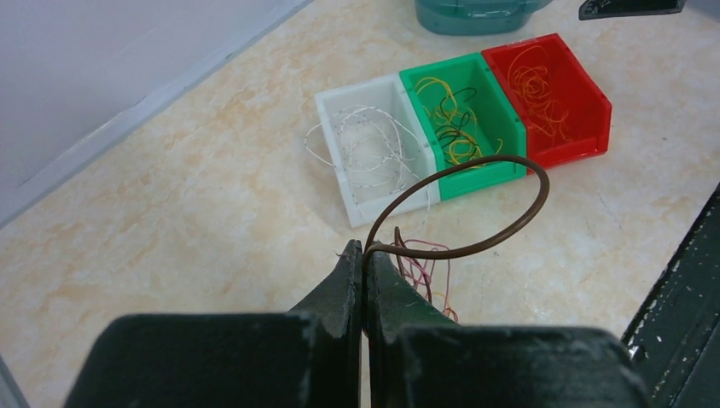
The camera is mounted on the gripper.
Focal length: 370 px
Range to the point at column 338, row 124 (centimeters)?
52.6
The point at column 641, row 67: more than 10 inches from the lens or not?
Yes
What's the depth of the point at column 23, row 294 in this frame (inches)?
19.1
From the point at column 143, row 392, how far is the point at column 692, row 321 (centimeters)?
57.6
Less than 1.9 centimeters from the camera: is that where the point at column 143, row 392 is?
No
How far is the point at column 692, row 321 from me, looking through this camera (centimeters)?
42.0
